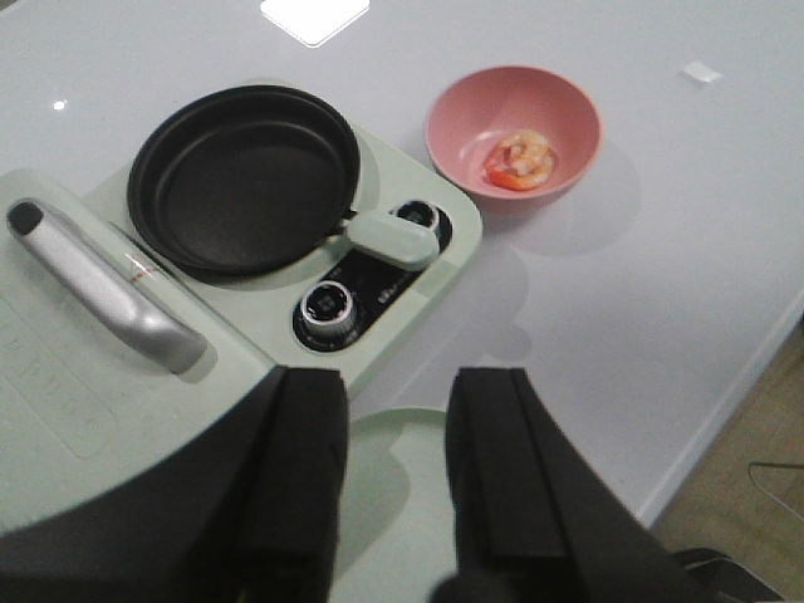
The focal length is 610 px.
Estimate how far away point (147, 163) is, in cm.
45.7
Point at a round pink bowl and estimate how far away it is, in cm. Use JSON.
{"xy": [495, 101], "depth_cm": 52.4}
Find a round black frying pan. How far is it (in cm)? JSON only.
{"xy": [241, 182], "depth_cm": 46.5}
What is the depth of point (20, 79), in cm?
61.4
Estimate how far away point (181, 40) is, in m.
0.627
